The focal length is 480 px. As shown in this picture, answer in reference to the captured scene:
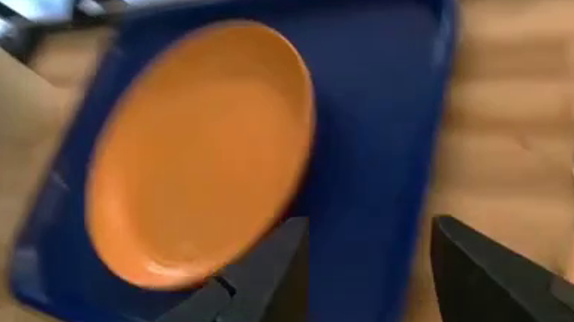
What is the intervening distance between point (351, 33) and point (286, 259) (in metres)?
0.380

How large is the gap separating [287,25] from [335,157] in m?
0.171

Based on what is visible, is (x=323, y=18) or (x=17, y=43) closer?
(x=323, y=18)

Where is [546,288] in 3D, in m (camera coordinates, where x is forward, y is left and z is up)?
(0.067, -0.038, -0.019)

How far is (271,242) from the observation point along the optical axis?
0.295 feet

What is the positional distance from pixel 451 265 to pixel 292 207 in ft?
0.987

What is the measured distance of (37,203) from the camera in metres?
0.570

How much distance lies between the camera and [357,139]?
380mm

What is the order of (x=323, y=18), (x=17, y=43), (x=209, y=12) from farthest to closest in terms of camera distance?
1. (x=17, y=43)
2. (x=209, y=12)
3. (x=323, y=18)

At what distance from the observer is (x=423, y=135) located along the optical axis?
32.9 centimetres

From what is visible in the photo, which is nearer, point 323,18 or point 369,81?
point 369,81

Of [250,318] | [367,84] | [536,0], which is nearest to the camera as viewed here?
[250,318]

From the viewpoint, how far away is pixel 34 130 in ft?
2.163

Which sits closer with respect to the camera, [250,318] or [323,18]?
[250,318]

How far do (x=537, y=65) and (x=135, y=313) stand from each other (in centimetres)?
39.0

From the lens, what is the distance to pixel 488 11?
1.176ft

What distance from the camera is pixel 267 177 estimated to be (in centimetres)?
40.7

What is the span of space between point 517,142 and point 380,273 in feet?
0.419

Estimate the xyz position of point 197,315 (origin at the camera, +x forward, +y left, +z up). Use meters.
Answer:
(0.064, 0.011, -0.020)

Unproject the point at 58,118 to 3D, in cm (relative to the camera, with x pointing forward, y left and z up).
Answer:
(65.4, 29.8, 5.6)

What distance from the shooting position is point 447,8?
35.2 cm

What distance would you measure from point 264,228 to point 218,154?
121mm

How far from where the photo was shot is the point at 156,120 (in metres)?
0.513
